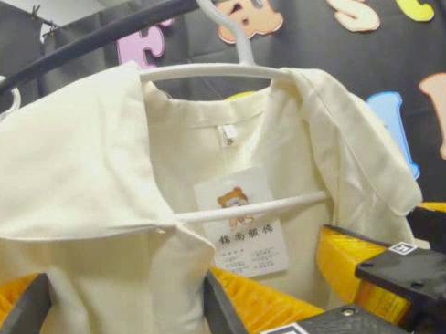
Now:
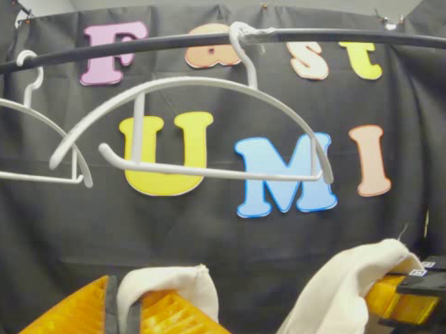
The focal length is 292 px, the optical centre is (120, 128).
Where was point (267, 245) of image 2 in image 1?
hidden
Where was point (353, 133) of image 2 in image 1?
[423, 86]
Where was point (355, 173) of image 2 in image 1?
[435, 133]
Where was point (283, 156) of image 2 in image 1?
hidden
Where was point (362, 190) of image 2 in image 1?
[445, 152]
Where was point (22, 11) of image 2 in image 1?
[44, 24]
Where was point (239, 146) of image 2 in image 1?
hidden
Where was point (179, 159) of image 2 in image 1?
hidden
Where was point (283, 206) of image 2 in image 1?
hidden
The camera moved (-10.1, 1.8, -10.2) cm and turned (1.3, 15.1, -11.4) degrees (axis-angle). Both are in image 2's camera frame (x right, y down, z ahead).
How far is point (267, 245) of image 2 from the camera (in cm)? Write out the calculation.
In image 1: hidden, so can't triangulate
Depth ~ 74.5 cm
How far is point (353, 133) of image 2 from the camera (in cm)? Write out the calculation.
In image 1: (423, 86)
Lens distortion: too large to triangulate
Depth ~ 79.1 cm
